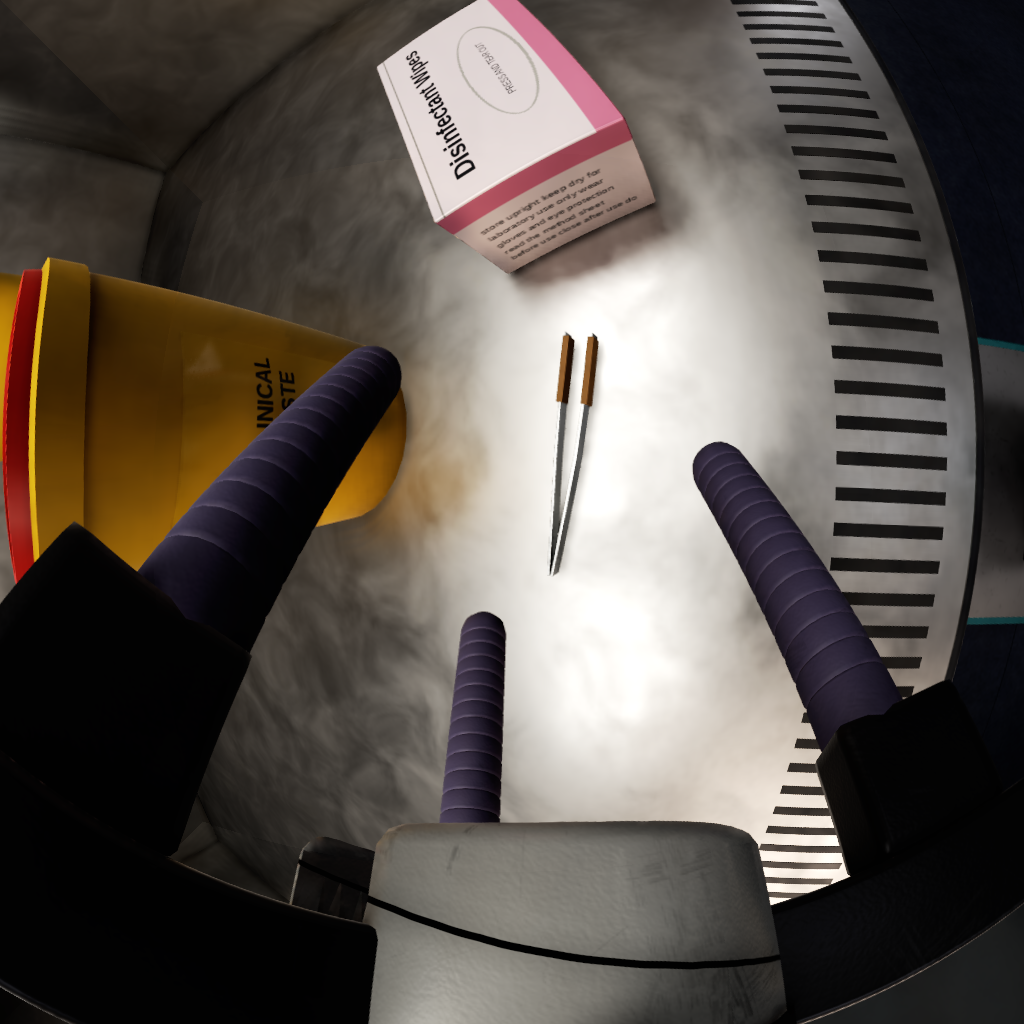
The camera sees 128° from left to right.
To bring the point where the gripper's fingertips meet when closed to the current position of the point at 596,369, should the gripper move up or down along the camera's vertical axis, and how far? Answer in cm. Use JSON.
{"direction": "up", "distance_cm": 6.4}

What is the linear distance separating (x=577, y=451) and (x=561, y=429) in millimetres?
15

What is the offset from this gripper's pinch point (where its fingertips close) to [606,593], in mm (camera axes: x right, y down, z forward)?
(42, 46, 82)

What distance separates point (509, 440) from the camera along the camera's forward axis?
23.7 centimetres

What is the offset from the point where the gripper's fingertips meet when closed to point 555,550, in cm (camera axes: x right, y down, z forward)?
(1.7, 2.4, 8.2)

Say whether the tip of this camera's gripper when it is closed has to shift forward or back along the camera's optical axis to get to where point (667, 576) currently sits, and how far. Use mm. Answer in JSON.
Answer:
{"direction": "forward", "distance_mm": 67}

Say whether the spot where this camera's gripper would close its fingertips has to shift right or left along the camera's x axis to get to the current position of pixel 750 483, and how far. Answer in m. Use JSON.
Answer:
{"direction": "right", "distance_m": 0.054}

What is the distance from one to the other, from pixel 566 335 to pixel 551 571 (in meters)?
0.12

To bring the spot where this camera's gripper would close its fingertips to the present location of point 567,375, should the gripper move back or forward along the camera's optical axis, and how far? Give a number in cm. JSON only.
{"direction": "forward", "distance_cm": 7.3}

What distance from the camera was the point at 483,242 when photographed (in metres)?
0.19

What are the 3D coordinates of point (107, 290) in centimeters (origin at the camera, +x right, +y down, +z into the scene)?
(-14.9, -8.2, 10.8)

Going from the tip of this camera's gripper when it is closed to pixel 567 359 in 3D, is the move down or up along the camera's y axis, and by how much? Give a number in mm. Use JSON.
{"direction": "up", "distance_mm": 68}

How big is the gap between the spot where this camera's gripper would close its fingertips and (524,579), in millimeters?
109

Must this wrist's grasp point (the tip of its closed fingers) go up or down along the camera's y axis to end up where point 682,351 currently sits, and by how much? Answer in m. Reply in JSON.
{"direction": "up", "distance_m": 0.069}

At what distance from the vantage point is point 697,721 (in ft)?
0.68

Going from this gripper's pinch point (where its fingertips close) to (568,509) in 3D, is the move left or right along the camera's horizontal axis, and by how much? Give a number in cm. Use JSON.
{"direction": "right", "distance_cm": 2.3}

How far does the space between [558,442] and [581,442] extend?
0.01 metres

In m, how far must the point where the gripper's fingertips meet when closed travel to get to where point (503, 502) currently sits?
0.10

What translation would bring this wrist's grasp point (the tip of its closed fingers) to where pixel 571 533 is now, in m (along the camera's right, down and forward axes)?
(0.025, 0.016, 0.087)

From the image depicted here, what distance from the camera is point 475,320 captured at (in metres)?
0.24
